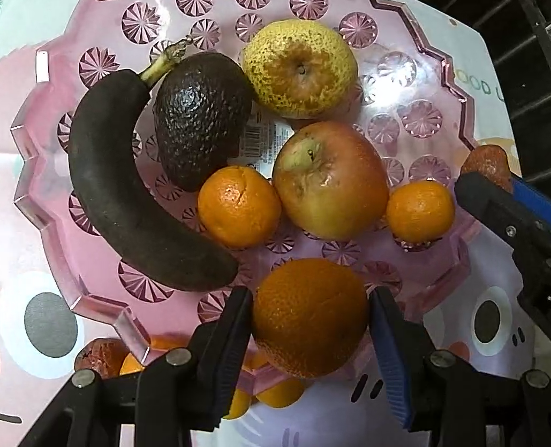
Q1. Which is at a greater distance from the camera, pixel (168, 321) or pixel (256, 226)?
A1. pixel (256, 226)

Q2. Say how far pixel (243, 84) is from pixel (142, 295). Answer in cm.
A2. 12.3 centimetres

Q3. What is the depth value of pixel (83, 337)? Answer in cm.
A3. 17.2 centimetres

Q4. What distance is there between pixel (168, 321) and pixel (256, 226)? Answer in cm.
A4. 6.4 centimetres

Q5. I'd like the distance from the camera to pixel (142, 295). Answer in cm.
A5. 13.8 centimetres

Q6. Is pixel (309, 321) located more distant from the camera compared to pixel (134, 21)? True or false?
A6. false

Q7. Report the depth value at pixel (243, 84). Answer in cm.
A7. 17.4 centimetres

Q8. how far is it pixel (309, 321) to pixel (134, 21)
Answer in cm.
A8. 19.9 centimetres

